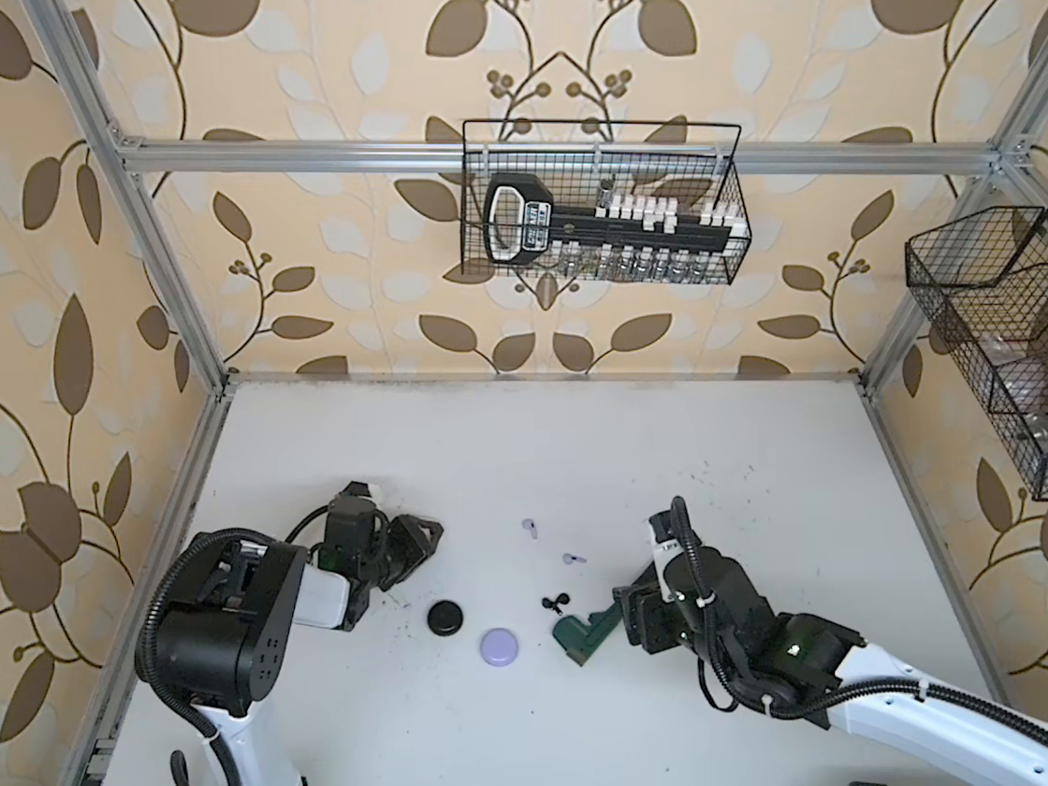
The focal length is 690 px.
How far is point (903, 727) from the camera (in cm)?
50.6
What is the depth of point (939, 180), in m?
0.973
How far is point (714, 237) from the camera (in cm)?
84.5
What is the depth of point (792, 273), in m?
1.093
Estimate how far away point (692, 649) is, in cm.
66.9
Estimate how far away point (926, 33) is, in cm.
82.7
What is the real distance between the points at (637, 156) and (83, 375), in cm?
79.0
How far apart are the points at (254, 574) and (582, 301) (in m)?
0.736
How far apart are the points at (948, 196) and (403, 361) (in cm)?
87.9
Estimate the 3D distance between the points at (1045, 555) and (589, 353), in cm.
70.9
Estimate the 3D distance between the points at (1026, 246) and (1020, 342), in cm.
12.3
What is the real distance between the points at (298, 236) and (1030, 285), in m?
0.991
